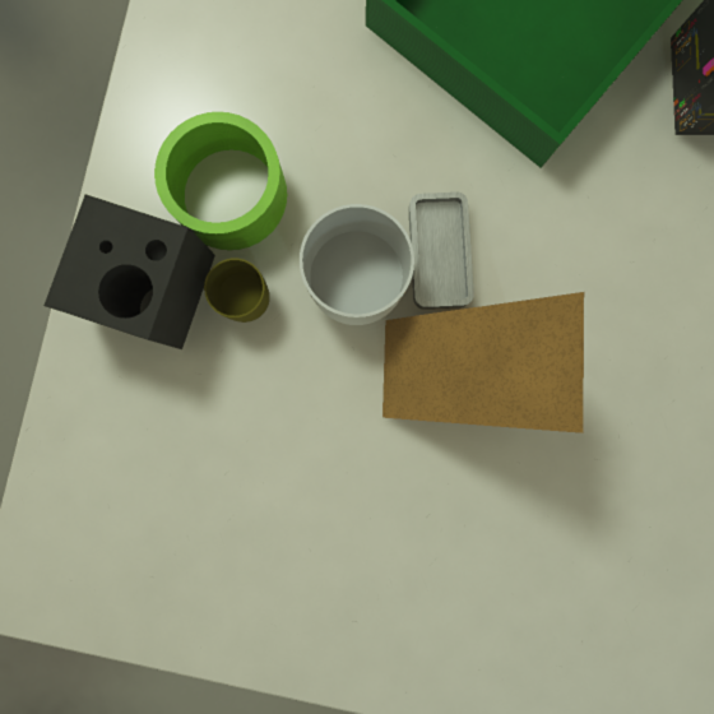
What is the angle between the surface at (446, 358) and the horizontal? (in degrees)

55

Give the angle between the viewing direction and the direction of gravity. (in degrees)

4

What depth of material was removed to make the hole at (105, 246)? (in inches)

0.4

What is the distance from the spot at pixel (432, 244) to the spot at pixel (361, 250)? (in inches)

2.3

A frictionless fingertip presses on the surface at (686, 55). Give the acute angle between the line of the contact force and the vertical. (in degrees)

90

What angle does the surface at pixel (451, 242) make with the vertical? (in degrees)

90

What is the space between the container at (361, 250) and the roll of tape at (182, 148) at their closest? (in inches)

1.4

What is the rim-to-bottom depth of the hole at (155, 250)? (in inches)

0.4

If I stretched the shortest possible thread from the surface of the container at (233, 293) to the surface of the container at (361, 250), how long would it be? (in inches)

1.1

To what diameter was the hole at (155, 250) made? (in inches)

0.6

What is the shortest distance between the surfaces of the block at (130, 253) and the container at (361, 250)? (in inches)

3.0

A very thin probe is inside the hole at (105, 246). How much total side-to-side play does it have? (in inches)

0.4

